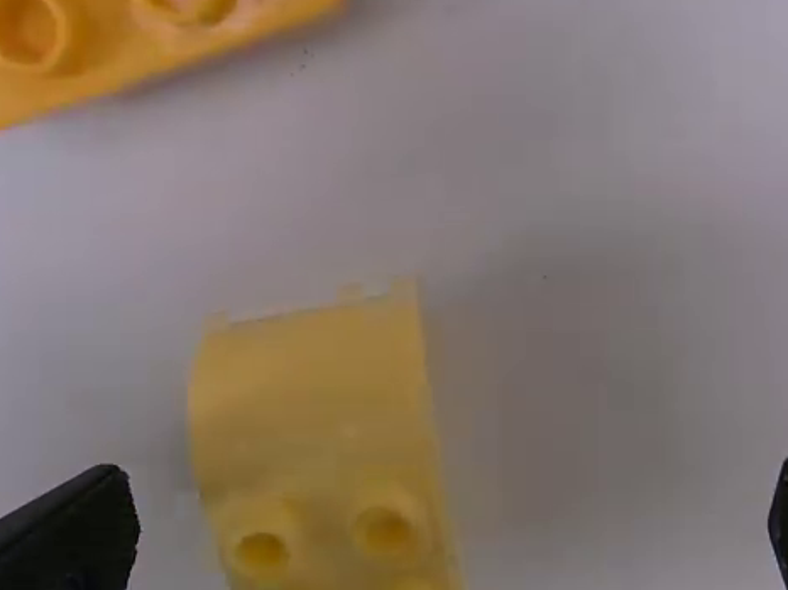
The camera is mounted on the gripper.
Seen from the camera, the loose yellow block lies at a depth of 83 millimetres.
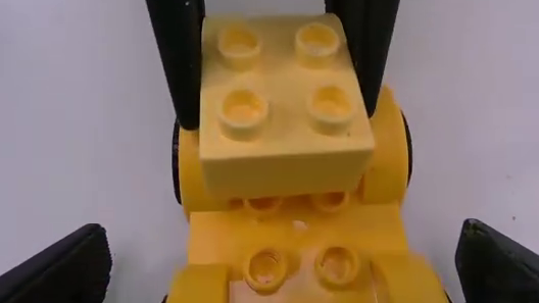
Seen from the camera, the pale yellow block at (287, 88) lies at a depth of 81 millimetres.
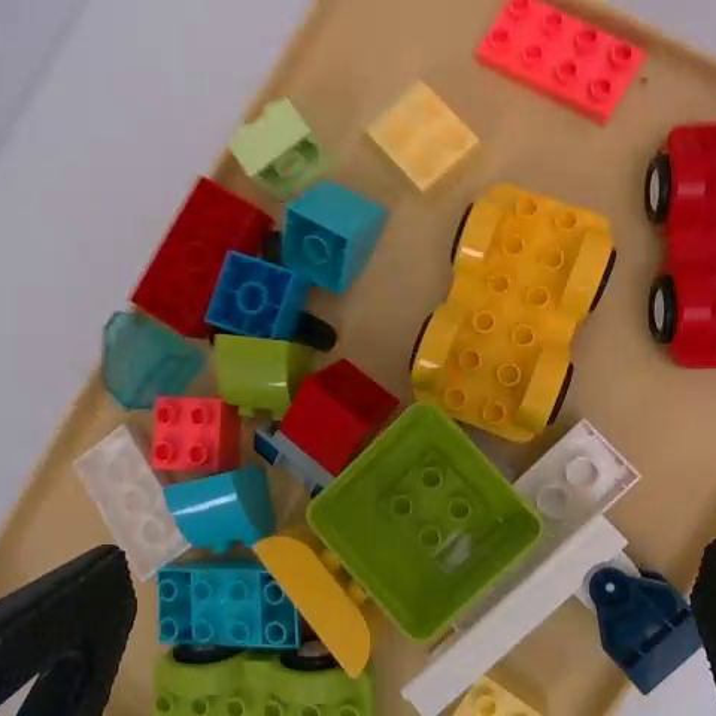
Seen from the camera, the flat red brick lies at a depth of 244 millimetres.
